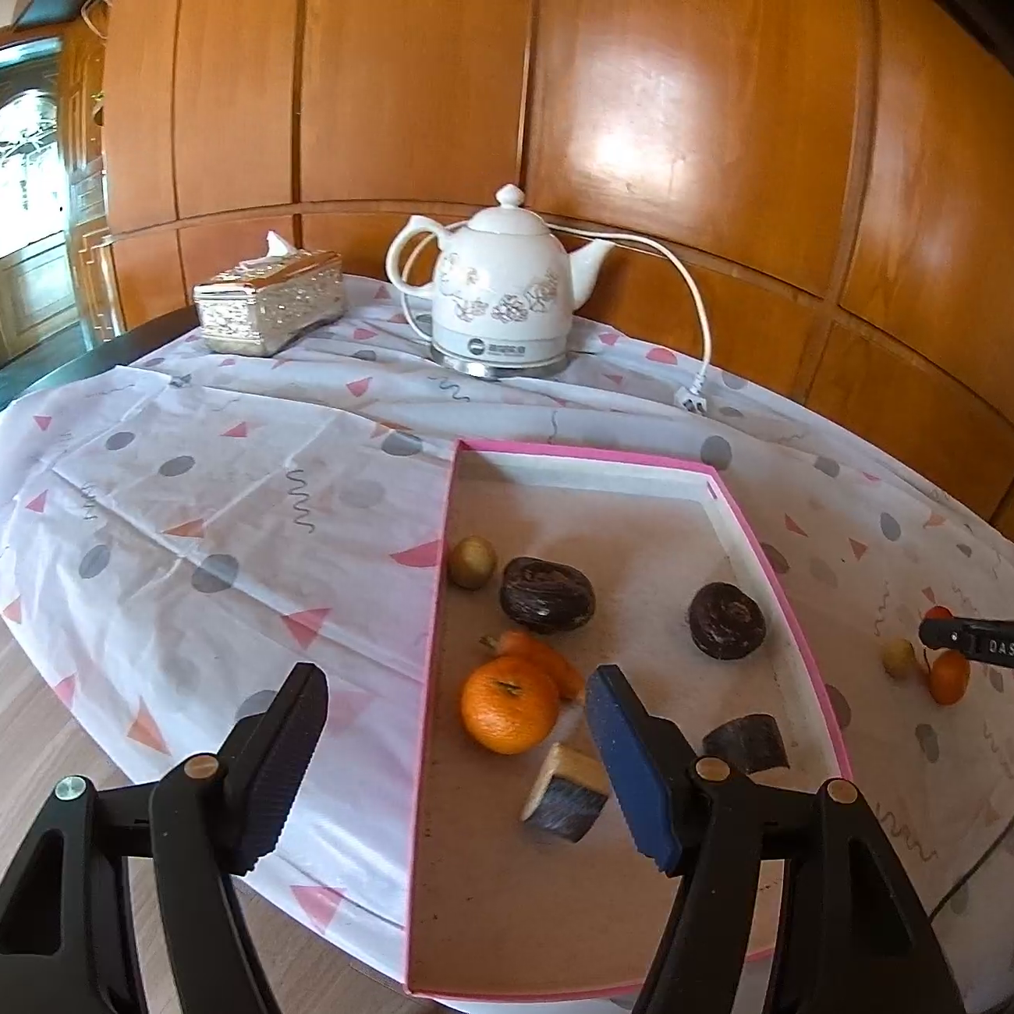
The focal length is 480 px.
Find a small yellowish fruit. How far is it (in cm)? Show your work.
Pixel: (471, 562)
Opposite edges: (471, 536), (471, 590)
Apparent size = 590 - 536 = 54 px
True size: about 2.7 cm
Distance from the camera = focal length * true size / apparent size = 480 * 2.7 / 54 = 24.0 cm
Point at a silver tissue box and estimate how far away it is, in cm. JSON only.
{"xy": [268, 305], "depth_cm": 46.5}
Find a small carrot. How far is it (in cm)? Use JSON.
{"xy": [541, 656], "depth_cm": 20.0}
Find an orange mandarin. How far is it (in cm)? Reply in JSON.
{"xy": [510, 707], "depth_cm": 16.7}
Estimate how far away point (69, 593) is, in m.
0.236
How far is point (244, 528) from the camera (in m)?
0.281
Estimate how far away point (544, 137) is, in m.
0.402
